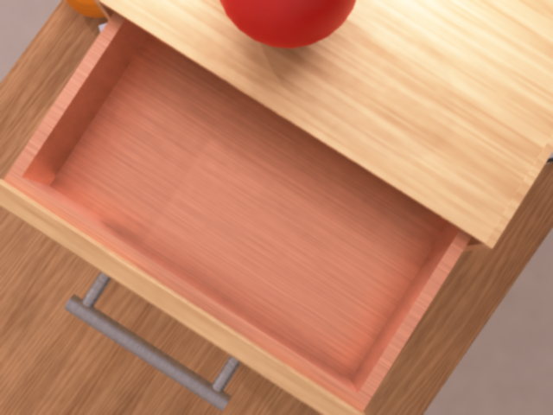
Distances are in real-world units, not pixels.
distance the spot at [47, 2] to the spot at [75, 9]: 1039 millimeters
the spot at [240, 207] distance to camera: 555 millimeters
the spot at [47, 2] or the spot at [95, 16] farther away: the spot at [47, 2]
viewer distance to the spot at [75, 9]: 869 millimeters
range to the spot at [47, 3]: 1836 millimeters
